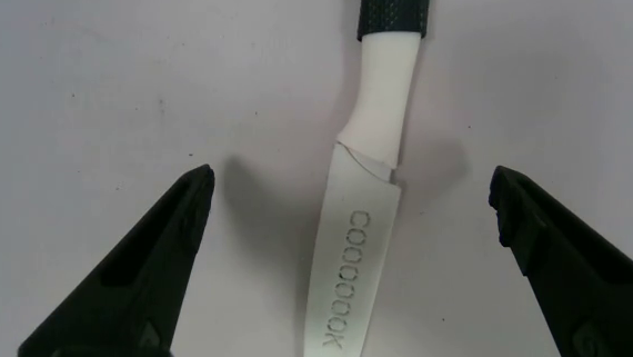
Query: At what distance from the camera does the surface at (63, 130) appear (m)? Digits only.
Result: 0.128
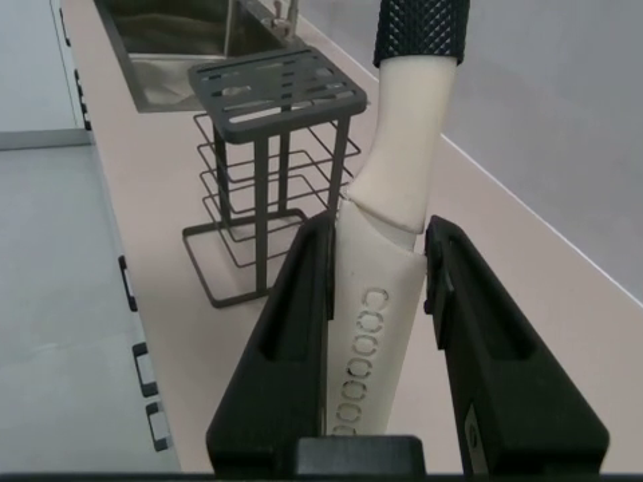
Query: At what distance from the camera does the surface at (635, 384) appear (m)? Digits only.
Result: 0.420
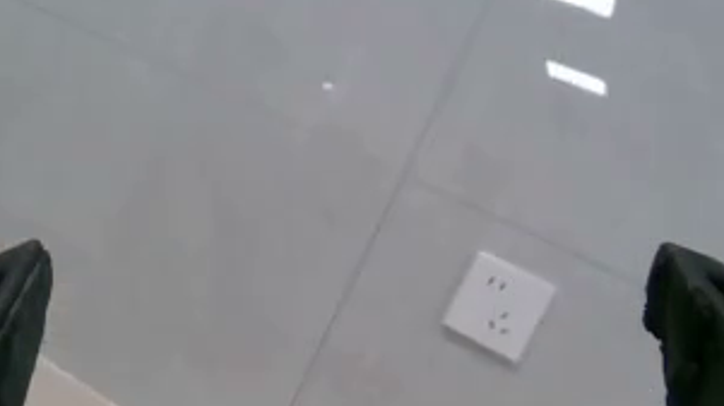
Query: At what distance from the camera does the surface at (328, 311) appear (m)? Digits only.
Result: 0.841
